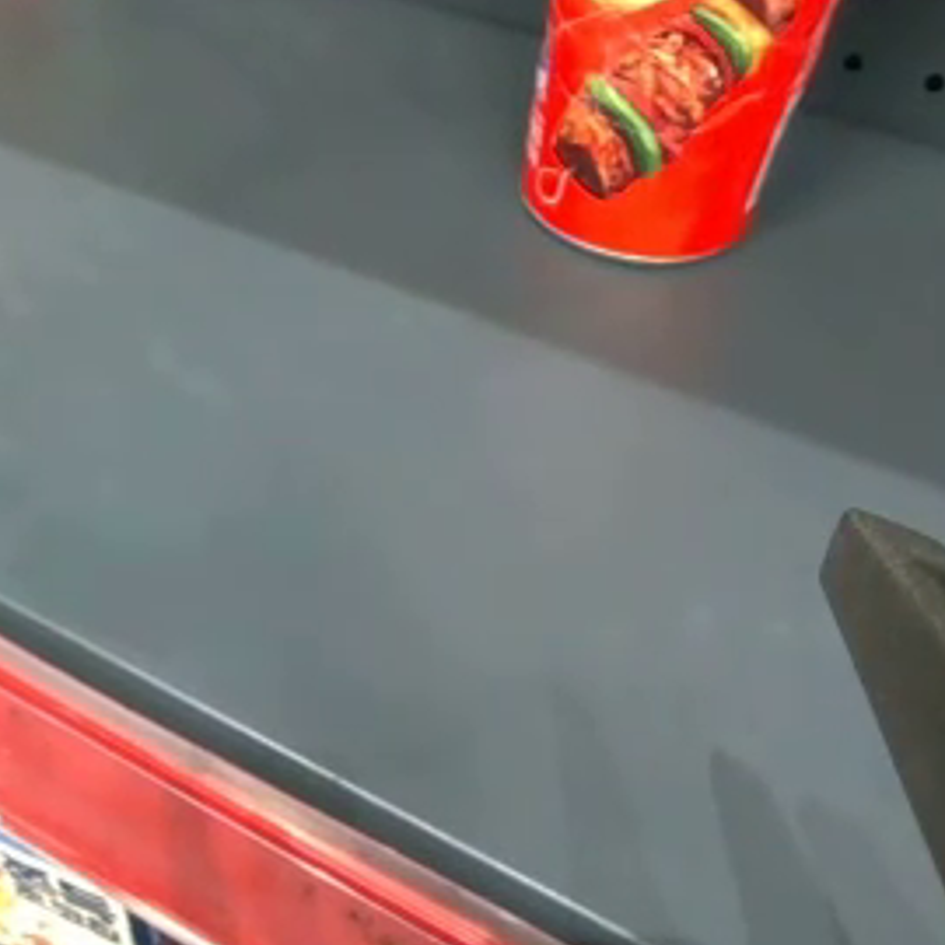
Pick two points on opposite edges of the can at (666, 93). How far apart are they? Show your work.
Physical size ≈ 6.9 cm
Edge pixels: (536, 74), (788, 111)
Size in pixels = √((788 − 536)² + (111 − 74)²) = 255 px
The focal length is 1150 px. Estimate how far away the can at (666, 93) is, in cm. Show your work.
Depth = focal length × physical size ÷ size in pixels = 1150 × 6.9 ÷ 255 = 31.1 cm
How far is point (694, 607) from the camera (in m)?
0.254
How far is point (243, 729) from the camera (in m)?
0.232
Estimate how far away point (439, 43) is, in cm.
41.5
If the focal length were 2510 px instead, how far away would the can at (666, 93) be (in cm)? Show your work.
Depth = focal length × physical size ÷ size in pixels = 2510 × 6.9 ÷ 255 = 67.9 cm
